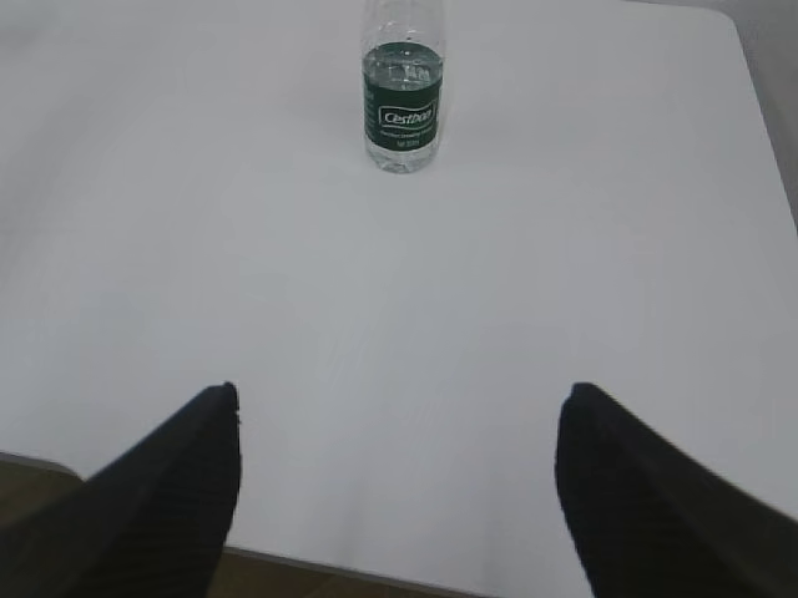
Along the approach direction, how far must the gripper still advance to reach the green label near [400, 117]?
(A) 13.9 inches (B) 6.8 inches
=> (A)
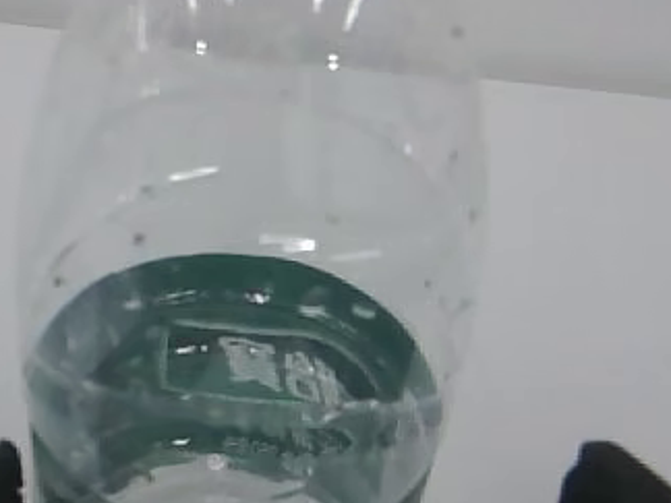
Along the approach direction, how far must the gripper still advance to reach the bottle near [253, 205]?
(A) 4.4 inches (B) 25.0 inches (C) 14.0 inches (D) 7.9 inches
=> (D)
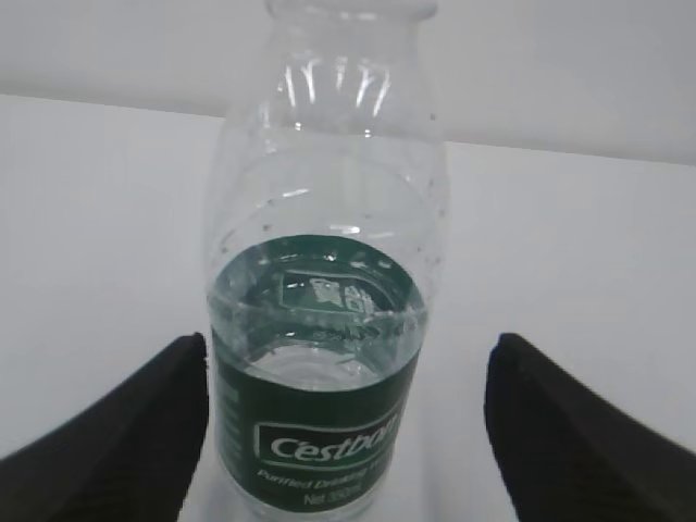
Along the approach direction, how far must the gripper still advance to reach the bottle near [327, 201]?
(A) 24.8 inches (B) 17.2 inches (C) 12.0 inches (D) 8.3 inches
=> (D)
